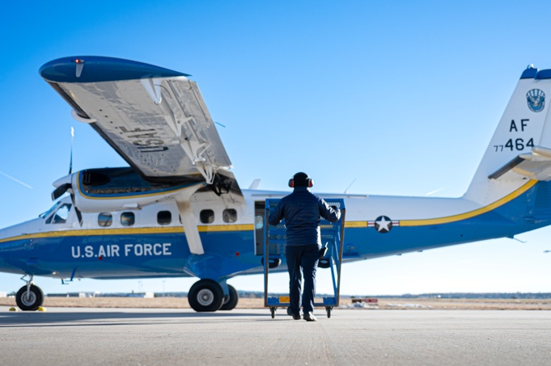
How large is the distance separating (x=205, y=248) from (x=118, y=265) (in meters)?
2.50

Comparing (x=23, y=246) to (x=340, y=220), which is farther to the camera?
(x=23, y=246)

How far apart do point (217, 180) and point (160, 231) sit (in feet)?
7.01

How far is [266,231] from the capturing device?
10.5m

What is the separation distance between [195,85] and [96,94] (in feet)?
6.13

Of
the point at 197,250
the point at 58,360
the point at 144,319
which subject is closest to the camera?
the point at 58,360

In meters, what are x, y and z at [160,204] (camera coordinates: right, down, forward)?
(-3.01, 0.56, 16.06)

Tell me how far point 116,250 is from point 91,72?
6691mm

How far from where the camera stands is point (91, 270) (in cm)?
1654

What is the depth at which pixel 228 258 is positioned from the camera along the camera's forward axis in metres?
15.5

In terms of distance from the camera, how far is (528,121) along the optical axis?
52.0 feet

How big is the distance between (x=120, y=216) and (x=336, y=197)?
5698 mm

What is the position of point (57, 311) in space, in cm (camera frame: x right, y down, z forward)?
(-668, 394, 1879)

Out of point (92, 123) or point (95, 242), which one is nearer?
point (92, 123)

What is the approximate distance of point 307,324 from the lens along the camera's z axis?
26.3 feet

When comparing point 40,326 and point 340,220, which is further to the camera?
point 340,220

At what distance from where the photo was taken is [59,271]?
16.7 metres

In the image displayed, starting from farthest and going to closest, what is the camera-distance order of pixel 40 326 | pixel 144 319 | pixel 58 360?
pixel 144 319 > pixel 40 326 > pixel 58 360

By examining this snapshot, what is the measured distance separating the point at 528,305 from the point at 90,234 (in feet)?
124

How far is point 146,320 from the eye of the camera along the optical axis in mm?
10833

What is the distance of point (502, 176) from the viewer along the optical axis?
15.0m

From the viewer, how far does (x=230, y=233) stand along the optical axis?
50.9 ft

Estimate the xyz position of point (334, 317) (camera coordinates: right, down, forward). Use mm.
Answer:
(1146, 2606, 11713)
